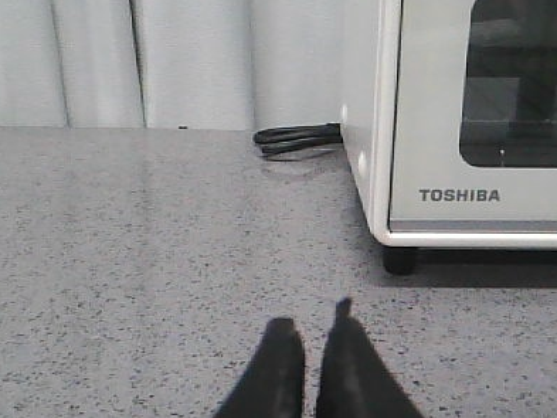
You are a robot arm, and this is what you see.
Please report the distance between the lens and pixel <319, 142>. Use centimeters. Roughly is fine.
Estimated at 61 centimeters.
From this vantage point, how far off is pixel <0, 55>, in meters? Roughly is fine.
Estimated at 0.65 meters.
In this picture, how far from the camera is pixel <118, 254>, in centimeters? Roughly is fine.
Close to 41 centimeters.
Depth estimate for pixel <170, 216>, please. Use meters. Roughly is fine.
I'd say 0.47 meters.
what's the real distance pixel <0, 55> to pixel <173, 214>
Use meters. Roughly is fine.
It comes to 0.30 meters.
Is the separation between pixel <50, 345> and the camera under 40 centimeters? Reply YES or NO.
YES
